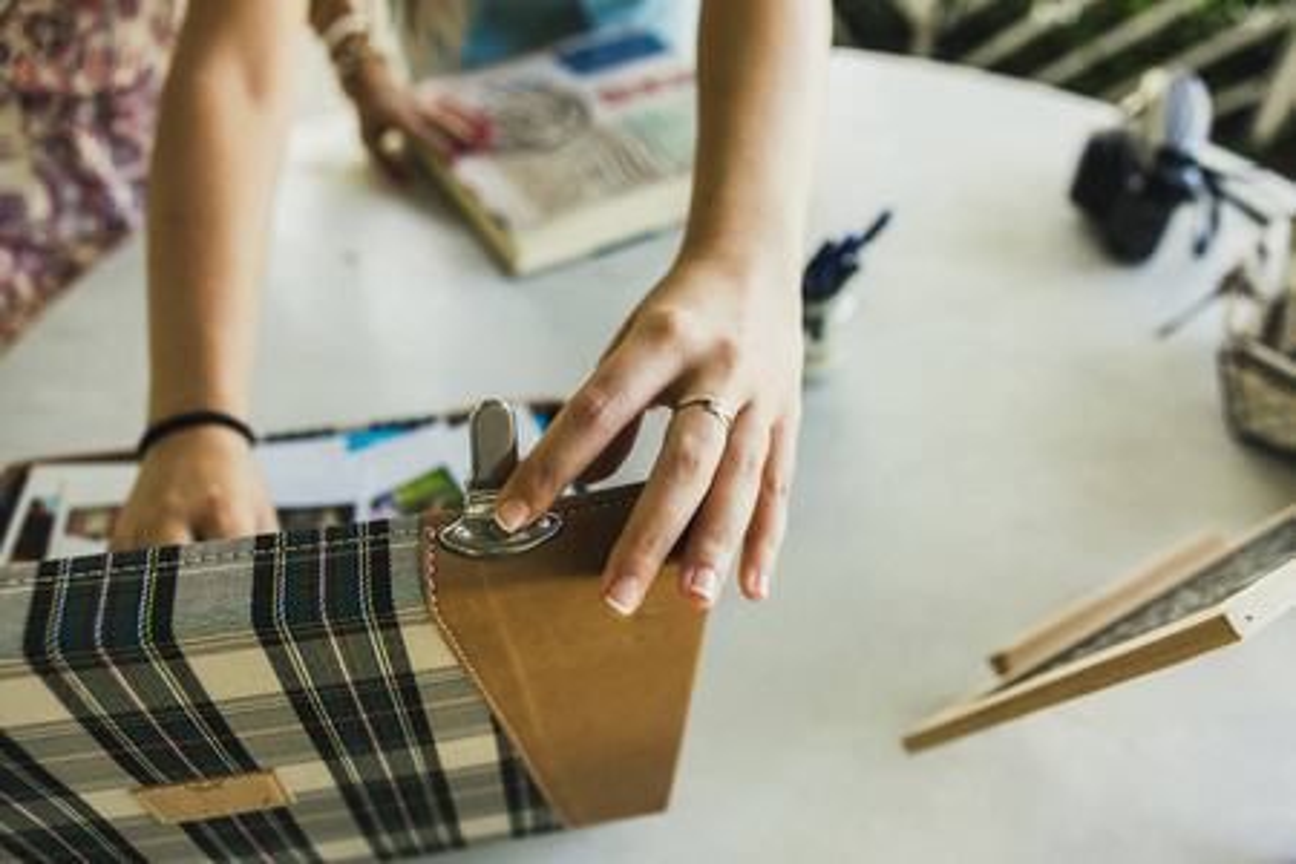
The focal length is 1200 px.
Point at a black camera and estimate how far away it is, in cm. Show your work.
Pixel: (1147, 165)
Opposite edges: (1110, 252), (1185, 73)
Size in the image = sqrt((1185 - 1110)^2 + (252 - 73)^2) = 194 px
Actual size: about 13.1 cm
Depth = focal length * actual size / size in the image = 1200 * 13.1 / 194 = 81.0 cm
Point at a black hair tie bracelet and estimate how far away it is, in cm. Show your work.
Pixel: (188, 424)
Opposite edges: (139, 442), (246, 424)
Size in the image = sqrt((246 - 139)^2 + (442 - 424)^2) = 109 px
Actual size: about 5.6 cm
Depth = focal length * actual size / size in the image = 1200 * 5.6 / 109 = 61.7 cm
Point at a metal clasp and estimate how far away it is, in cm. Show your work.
Pixel: (488, 485)
Opposite edges: (491, 401), (493, 557)
Size in the image = sqrt((493 - 491)^2 + (557 - 401)^2) = 156 px
Actual size: about 6.2 cm
Depth = focal length * actual size / size in the image = 1200 * 6.2 / 156 = 47.7 cm
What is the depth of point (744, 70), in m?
0.636
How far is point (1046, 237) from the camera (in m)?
0.873
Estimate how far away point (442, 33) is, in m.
1.011
